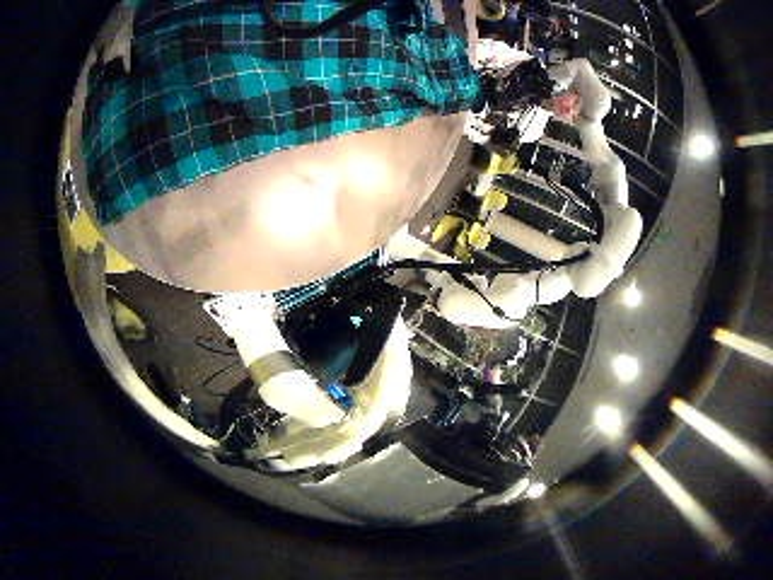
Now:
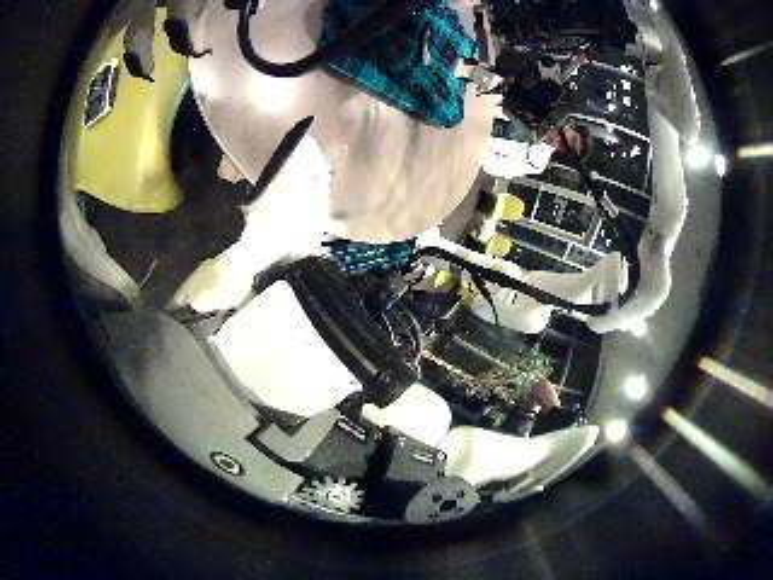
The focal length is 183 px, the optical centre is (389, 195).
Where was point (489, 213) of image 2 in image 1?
[484, 168]
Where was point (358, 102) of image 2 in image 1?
[233, 178]
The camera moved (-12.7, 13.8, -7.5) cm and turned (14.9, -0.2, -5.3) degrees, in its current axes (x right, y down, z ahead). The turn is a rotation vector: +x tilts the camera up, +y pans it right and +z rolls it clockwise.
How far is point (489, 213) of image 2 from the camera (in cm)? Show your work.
Same point in image 1: (484, 168)
Lens distortion: too large to triangulate
Estimated depth ≈ 290.3 cm
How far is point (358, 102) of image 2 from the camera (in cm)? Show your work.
Same point in image 1: (233, 178)
Lens distortion: too large to triangulate
Estimated depth ≈ 23.8 cm
